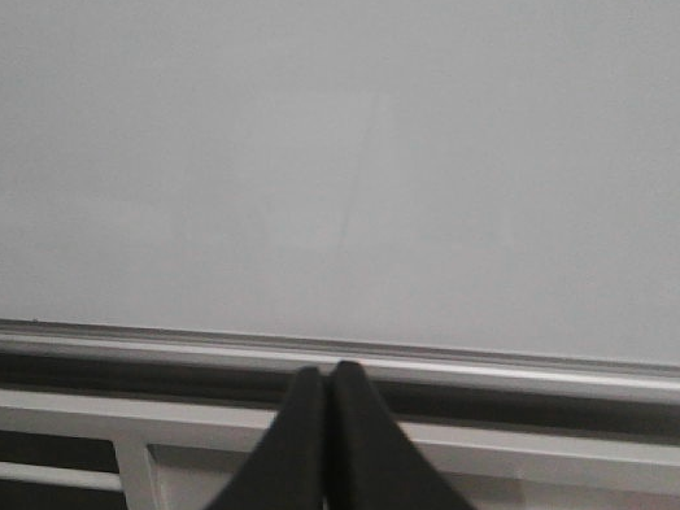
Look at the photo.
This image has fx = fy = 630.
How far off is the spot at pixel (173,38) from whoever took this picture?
Looks like 26.4cm.
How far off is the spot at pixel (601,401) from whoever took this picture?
Looks like 30.8cm.
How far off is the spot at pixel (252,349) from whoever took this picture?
Looks like 31.9cm.
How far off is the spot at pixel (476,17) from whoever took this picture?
Looks like 24.4cm.
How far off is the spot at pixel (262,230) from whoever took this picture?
Looks like 29.5cm.
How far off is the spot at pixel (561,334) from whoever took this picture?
Looks like 29.5cm.
